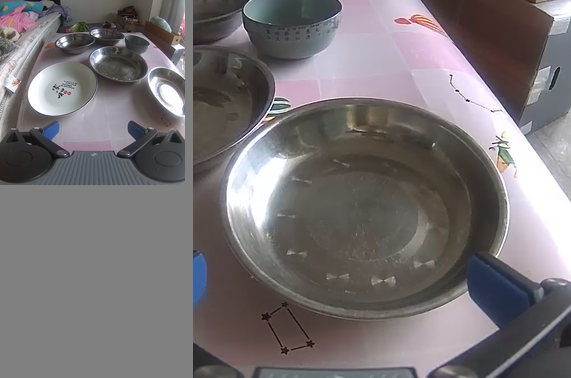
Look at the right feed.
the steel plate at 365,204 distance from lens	12.4 inches
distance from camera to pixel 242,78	15.1 inches
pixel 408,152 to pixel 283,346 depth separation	4.2 inches
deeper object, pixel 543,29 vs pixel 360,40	pixel 543,29
